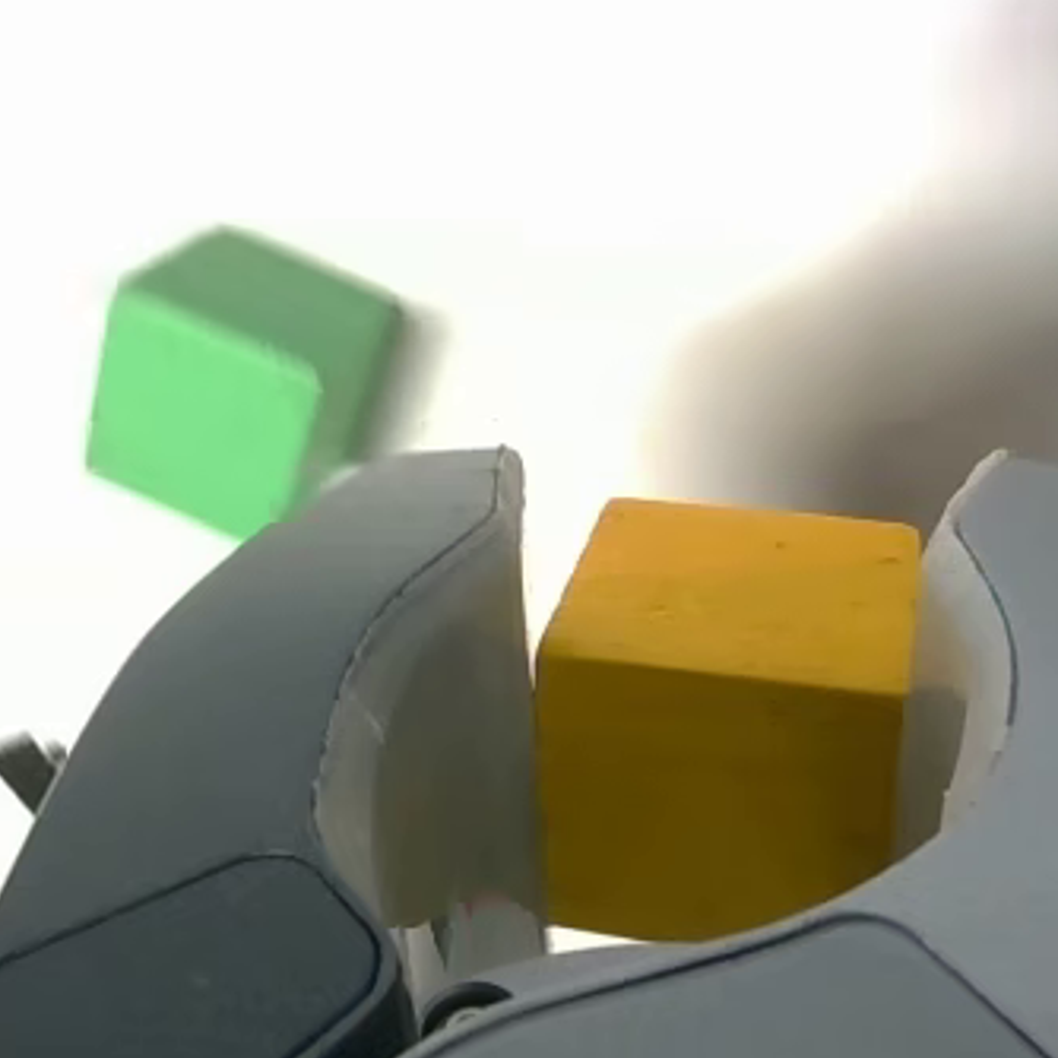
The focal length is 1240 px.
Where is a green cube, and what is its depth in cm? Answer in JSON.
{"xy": [245, 359], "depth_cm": 20.8}
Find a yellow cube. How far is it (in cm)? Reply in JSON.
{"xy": [758, 764], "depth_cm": 12.1}
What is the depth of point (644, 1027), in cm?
5.9
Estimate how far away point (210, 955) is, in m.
0.070
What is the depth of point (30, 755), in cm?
33.2
